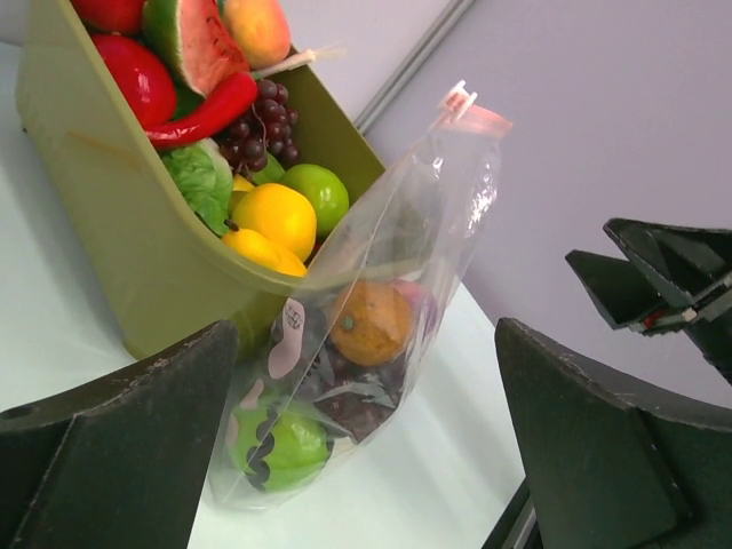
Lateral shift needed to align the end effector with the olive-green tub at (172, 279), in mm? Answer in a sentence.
The side-to-side move that centers the gripper on the olive-green tub at (172, 279) is 123 millimetres to the left.
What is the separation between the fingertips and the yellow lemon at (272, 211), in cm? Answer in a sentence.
The separation between the fingertips and the yellow lemon at (272, 211) measures 25.0 centimetres.
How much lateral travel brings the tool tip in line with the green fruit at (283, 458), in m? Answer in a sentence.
In the left-right direction, the green fruit at (283, 458) is displaced from the claw by 0.057 metres to the left.
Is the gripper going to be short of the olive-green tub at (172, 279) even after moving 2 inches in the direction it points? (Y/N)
Y
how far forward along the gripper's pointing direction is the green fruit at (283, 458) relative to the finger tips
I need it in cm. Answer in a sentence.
The along-axis distance from the fingertips to the green fruit at (283, 458) works out to 1.4 centimetres.
